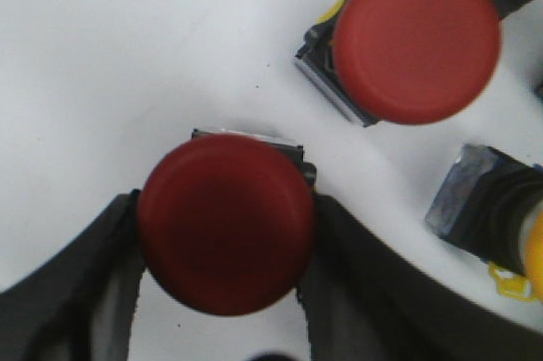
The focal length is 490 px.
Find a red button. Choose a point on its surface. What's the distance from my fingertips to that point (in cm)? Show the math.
Where the fingertips would meet: at (220, 257), depth ≈ 11.6 cm
Red button: at (225, 210), depth ≈ 10.6 cm
Ahead = object depth - fingertip depth = 10.6 - 11.6 = -1.0 cm
Right of the fingertips ≈ 0.1 cm
Down from the fingertips ≈ -1.3 cm
Straight-line distance = √(ahead² + right² + down²) = √((-1.0)² + 0.1² + (-1.3)²) = 1.6 cm
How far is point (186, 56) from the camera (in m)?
0.199
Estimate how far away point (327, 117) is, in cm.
19.7
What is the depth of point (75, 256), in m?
0.084
